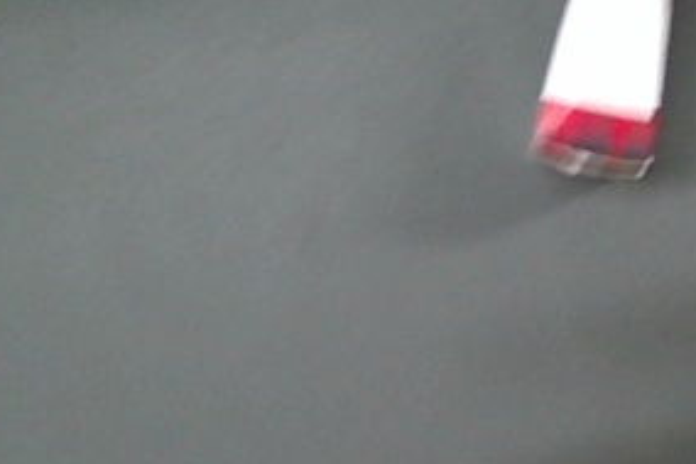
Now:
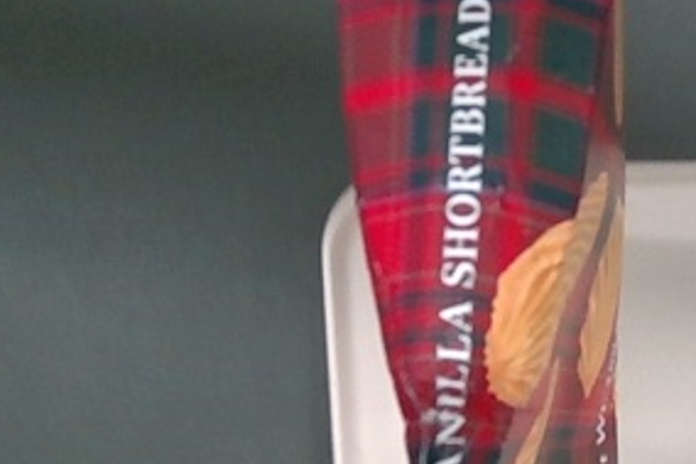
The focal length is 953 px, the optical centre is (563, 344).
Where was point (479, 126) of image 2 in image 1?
out of view
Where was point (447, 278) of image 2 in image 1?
out of view
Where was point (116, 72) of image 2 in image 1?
out of view
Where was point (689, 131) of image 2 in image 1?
out of view
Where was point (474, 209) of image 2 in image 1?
out of view
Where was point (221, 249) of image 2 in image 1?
out of view
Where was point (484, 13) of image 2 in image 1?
out of view
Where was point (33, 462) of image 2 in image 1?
out of view
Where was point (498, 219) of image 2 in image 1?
out of view
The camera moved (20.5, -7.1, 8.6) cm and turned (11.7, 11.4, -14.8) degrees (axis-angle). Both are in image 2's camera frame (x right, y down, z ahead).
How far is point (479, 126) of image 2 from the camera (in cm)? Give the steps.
In image 1: out of view, so can't triangulate
Depth by eye ~ 12.8 cm
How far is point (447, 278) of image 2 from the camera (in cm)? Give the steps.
In image 1: out of view, so can't triangulate
Depth by eye ~ 12.6 cm
